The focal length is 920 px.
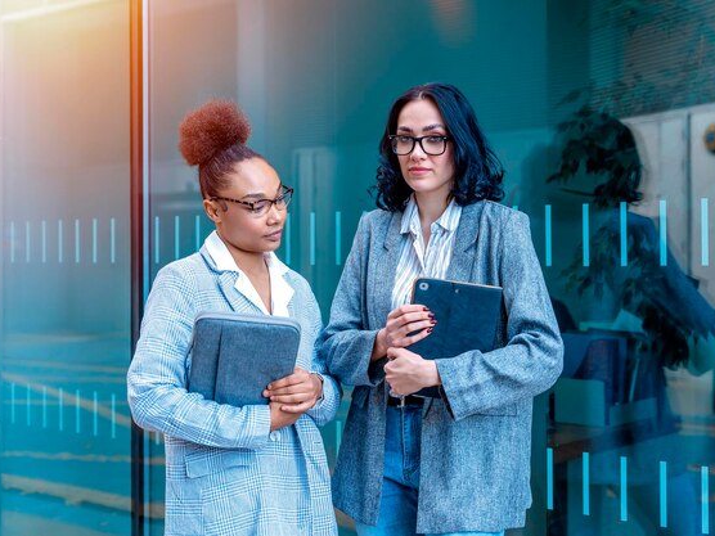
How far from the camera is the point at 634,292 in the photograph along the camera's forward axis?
2.78 m

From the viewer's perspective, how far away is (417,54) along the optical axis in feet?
10.5

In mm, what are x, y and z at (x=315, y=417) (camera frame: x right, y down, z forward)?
(-103, 366, 2249)

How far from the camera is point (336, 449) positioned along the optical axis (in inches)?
138

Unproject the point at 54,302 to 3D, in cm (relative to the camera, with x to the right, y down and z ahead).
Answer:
(-145, 17, 440)

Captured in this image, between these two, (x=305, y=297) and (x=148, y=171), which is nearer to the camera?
(x=305, y=297)

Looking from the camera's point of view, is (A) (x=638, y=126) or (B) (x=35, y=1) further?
(B) (x=35, y=1)

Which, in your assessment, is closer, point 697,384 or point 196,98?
point 697,384

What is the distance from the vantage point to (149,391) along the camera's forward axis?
202 cm

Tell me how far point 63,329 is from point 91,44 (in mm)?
1348

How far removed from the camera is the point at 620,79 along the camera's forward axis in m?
2.81

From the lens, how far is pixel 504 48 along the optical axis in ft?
9.96

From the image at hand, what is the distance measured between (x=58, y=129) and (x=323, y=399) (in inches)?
107

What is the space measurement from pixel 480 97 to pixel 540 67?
23 cm

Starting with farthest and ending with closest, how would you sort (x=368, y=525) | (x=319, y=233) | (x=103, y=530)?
1. (x=103, y=530)
2. (x=319, y=233)
3. (x=368, y=525)

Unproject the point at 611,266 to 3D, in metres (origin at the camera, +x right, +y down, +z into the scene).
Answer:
(0.78, 0.00, 2.81)

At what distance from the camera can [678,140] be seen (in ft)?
8.89

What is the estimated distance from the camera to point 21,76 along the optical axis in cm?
445

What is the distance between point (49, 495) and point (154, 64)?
2.12 meters

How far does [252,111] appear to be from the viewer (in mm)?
3771

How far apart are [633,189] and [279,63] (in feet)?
5.17

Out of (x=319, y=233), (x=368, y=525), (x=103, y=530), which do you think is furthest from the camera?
(x=103, y=530)

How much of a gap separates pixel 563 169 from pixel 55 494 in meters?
2.95
